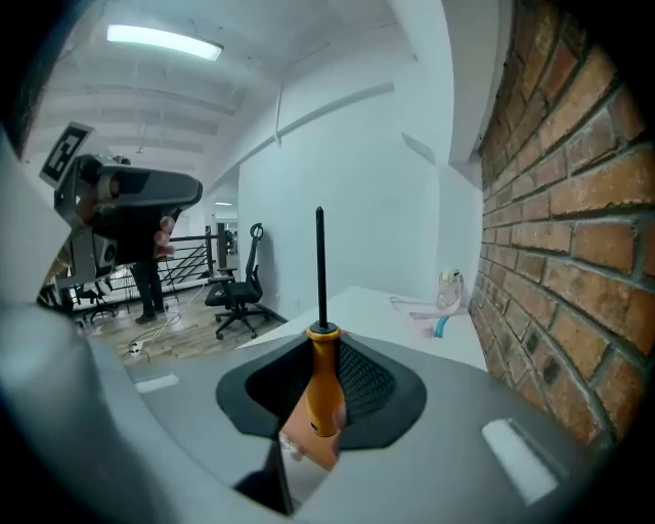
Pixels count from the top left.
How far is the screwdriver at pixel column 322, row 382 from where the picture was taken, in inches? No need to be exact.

4 in

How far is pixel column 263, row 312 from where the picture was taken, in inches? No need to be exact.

73 in

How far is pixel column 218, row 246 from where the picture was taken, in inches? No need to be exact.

115 in

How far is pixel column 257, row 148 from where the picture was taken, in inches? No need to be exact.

63 in

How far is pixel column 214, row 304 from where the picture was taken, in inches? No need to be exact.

50 in

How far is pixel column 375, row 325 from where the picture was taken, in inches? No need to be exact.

19 in

